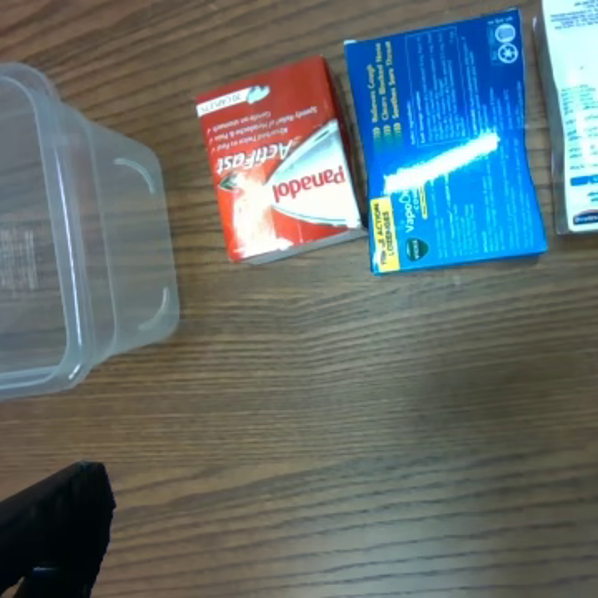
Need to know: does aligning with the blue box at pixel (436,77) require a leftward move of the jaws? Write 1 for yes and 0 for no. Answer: 0
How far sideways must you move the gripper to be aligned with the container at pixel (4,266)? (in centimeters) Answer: left: 22.2
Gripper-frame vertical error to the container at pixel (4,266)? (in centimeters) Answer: down: 5.0
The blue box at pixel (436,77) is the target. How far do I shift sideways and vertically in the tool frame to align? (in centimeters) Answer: right: 3.4; up: 6.0
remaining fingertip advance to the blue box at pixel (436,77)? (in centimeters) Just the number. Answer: 19.6
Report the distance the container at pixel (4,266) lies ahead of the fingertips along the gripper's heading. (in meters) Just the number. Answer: 0.236
